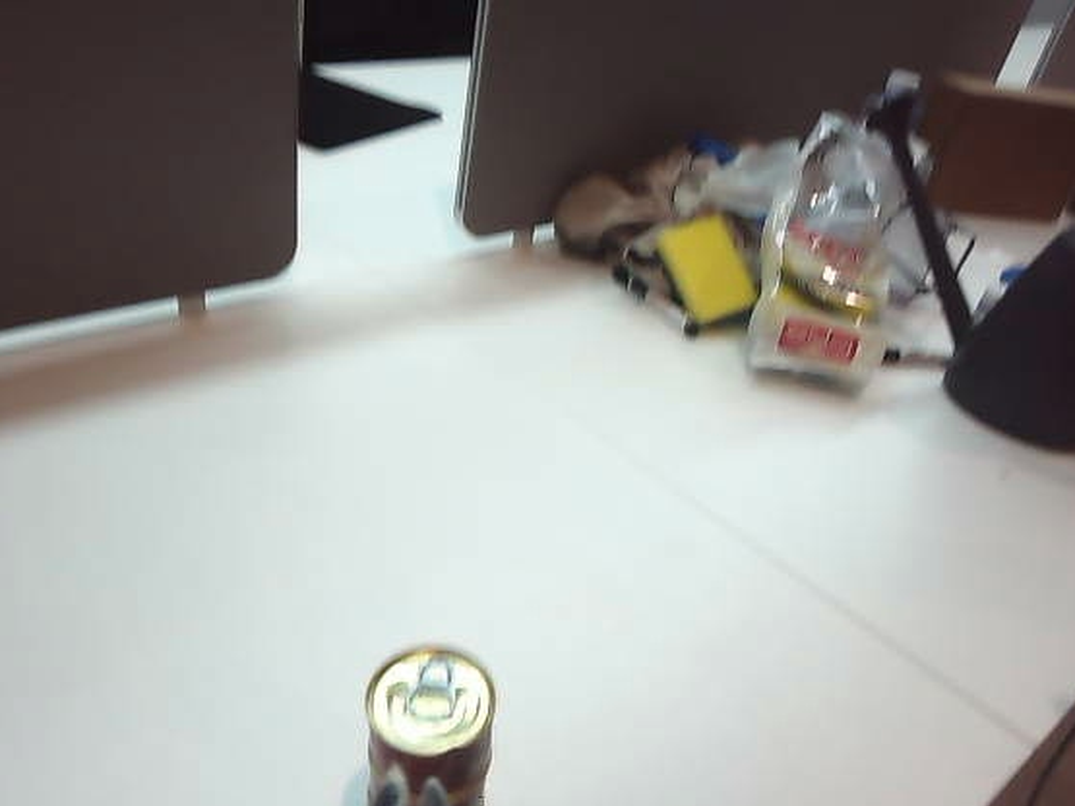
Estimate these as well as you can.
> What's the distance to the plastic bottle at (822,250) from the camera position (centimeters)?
about 85.7 centimeters
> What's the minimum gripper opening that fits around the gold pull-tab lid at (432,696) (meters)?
about 0.052 meters
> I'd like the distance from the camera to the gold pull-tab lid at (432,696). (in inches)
about 14.4 inches
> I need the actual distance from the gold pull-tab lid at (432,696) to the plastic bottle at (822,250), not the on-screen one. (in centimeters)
about 67.3 centimeters
